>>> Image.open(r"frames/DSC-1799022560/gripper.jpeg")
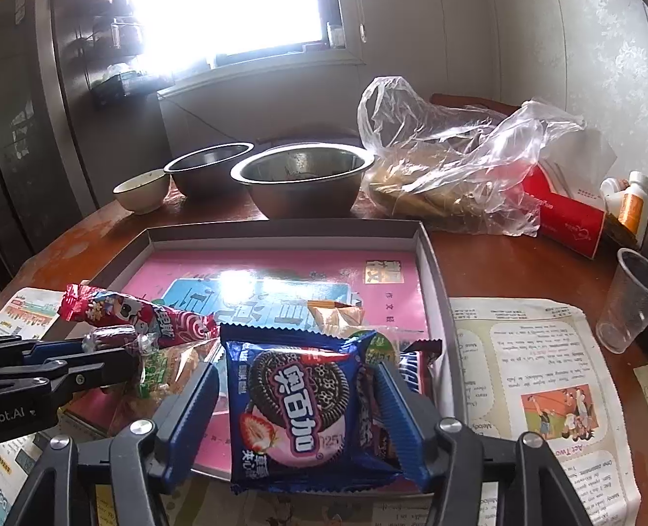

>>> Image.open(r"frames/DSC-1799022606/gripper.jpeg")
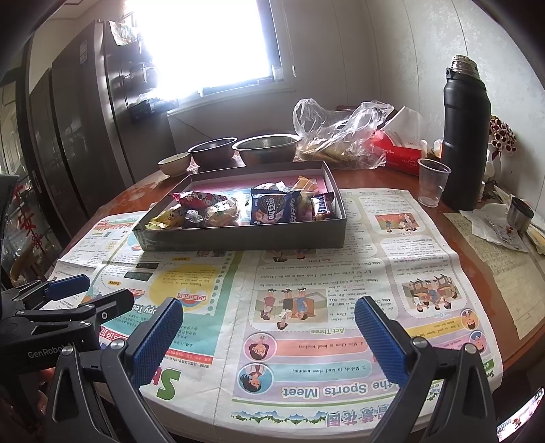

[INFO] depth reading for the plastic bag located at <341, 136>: 36.3 centimetres.
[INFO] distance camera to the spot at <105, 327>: 17.6 centimetres.
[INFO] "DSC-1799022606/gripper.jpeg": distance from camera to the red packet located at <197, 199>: 28.9 centimetres.
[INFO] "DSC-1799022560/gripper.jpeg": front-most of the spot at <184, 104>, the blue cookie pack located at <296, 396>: The blue cookie pack located at <296, 396>.
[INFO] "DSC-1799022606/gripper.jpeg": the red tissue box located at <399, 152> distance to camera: 40.5 centimetres.
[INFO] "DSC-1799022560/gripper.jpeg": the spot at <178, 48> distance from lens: 101.4 centimetres.
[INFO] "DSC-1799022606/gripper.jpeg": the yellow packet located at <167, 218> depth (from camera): 26.5 centimetres.
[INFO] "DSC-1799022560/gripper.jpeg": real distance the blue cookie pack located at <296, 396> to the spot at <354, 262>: 18.1 centimetres.
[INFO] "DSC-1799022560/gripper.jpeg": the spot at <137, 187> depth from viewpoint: 41.5 centimetres.
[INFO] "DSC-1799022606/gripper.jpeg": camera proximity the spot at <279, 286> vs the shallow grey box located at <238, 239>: The spot at <279, 286>.
